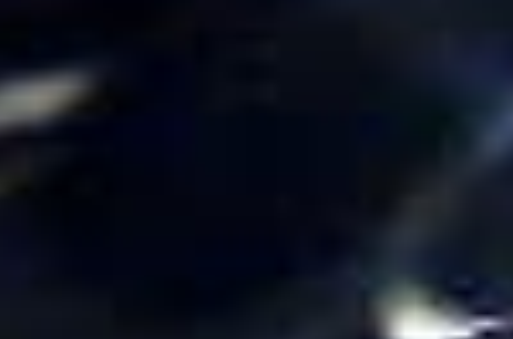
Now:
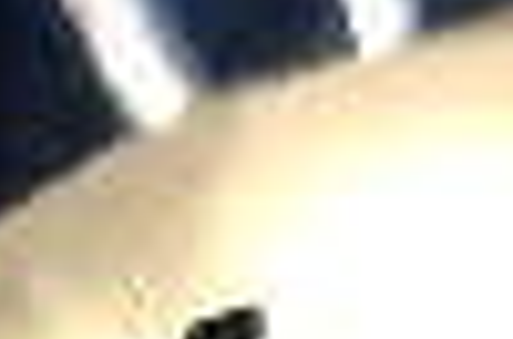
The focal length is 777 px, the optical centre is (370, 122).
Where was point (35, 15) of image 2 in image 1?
moved
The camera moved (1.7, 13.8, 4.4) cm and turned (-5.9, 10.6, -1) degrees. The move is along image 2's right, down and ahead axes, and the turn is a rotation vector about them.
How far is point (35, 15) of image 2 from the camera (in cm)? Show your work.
In image 1: it moved, so can't triangulate
Depth ≈ 10.6 cm
